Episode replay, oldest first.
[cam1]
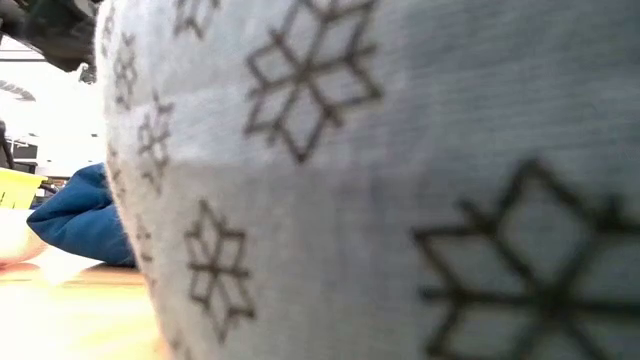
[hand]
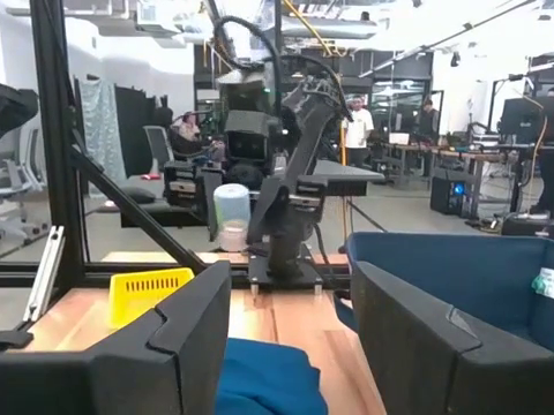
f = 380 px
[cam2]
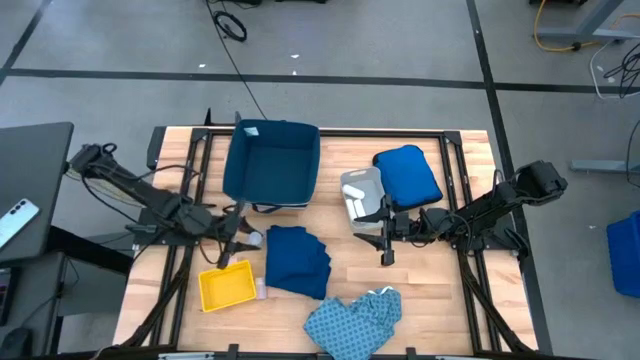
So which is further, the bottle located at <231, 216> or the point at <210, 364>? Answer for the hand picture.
The bottle located at <231, 216>, by depth.

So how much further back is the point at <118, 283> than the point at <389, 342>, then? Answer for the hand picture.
441 mm farther.

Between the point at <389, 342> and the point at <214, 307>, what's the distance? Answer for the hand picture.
It's about 40 mm.

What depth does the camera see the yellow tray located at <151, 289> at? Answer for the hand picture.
549 mm.

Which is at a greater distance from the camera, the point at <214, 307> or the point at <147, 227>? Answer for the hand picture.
The point at <147, 227>, it's more distant.

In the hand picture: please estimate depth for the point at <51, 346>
The point at <51, 346> sits about 451 mm away.

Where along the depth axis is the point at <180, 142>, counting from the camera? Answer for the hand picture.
It's 3850 mm away.

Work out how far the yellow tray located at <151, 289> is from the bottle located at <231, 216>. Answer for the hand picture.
It comes to 250 mm.

